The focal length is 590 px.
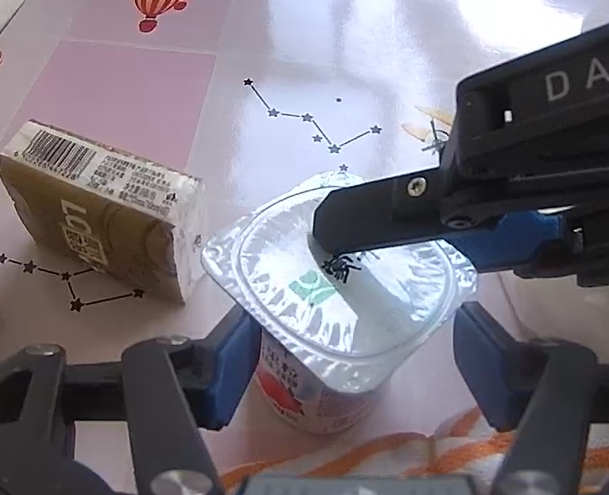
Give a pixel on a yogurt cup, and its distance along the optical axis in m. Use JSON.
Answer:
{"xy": [329, 325], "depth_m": 0.139}

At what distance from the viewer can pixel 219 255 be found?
15.2 cm

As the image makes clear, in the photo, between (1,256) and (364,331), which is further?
(1,256)

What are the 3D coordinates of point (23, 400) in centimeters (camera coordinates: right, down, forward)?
(-4.7, 2.7, 9.0)

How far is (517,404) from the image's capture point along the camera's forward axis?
0.098 m

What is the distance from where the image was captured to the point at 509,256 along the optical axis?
178 millimetres

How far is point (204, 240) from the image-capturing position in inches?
9.53

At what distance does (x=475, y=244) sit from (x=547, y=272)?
25 mm

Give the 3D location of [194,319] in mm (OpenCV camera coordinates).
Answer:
(-42, 27, 221)

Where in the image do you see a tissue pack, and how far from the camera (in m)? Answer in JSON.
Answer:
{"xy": [98, 218], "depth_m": 0.185}

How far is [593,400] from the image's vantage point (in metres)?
0.080

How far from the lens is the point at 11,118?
266 millimetres

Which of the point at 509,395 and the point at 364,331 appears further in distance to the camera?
the point at 364,331

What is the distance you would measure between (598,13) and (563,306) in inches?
11.44

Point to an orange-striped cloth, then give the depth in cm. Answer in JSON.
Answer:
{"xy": [416, 456], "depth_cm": 15.1}

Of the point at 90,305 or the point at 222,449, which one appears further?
the point at 90,305

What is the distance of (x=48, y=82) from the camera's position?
285 mm

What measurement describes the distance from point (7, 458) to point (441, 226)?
9.6 cm

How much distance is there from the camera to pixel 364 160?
10.88 inches

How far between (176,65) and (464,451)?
0.241 m
